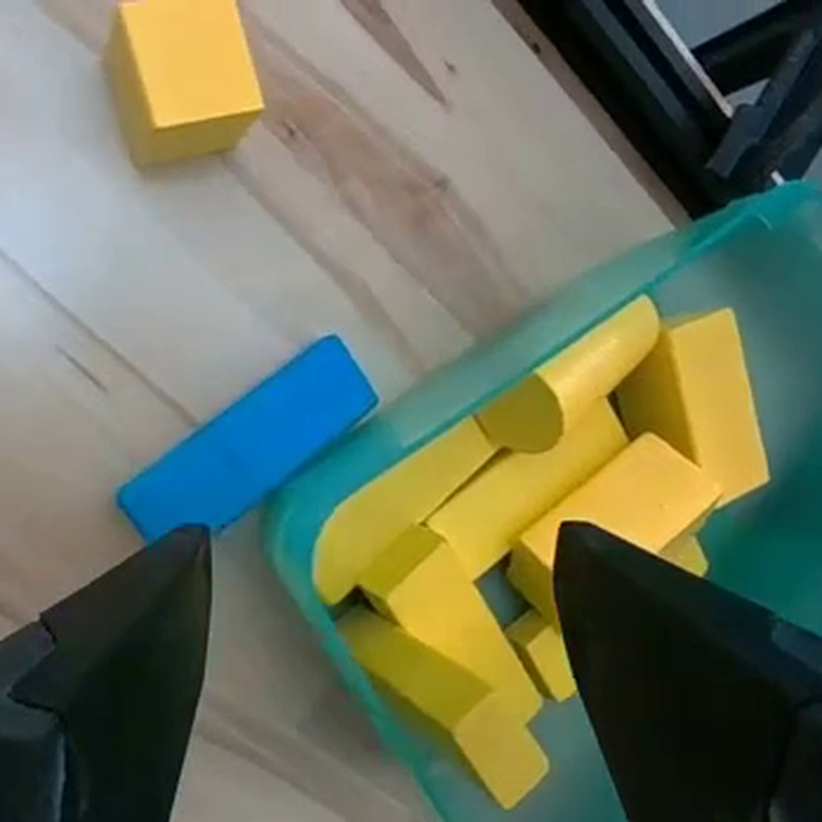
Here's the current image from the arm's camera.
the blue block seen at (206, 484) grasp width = 1.0 in.
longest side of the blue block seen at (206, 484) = 2.9 in.
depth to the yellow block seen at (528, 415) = 8.4 in.
